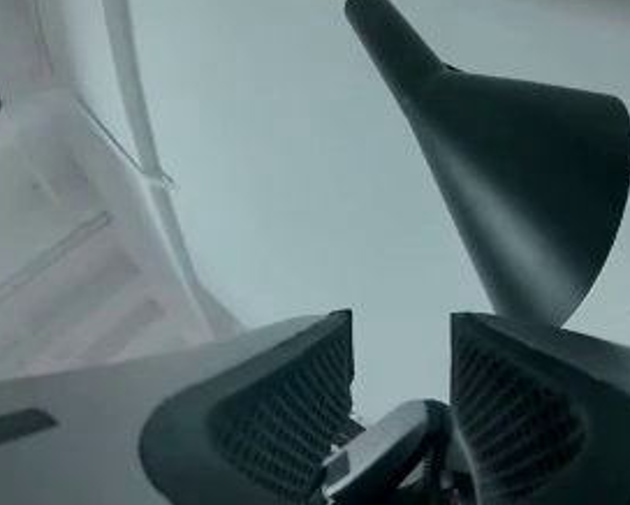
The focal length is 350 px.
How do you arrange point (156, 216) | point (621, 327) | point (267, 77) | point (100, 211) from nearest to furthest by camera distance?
point (621, 327)
point (267, 77)
point (156, 216)
point (100, 211)

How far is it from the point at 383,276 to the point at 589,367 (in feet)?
2.211

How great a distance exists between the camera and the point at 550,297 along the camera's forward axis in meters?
0.125

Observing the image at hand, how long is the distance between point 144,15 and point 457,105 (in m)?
0.907

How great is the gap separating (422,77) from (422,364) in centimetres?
88.2

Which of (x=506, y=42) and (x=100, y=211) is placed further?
(x=100, y=211)

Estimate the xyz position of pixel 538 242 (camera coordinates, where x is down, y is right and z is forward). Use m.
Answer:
(0.000, 0.087, 0.123)

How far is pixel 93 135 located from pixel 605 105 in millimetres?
1967

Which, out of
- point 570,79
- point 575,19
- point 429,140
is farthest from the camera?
point 570,79

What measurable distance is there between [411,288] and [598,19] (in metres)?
0.574

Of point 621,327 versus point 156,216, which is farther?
point 156,216

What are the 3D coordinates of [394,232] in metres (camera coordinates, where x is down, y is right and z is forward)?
(-0.031, 0.138, 0.609)

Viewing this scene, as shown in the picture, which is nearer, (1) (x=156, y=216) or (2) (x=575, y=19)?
(2) (x=575, y=19)

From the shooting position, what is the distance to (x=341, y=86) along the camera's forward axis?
1.521 ft

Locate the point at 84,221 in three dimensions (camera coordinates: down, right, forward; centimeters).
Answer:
(-14.6, -179.6, 264.7)

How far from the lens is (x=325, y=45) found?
0.432 m

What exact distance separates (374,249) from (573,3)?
0.539m

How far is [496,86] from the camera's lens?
0.424 feet

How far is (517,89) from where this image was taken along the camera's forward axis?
0.123 meters

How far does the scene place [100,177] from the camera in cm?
208.4

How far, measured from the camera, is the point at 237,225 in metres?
1.086

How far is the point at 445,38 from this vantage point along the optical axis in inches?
12.40

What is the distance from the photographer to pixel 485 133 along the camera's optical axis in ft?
0.427
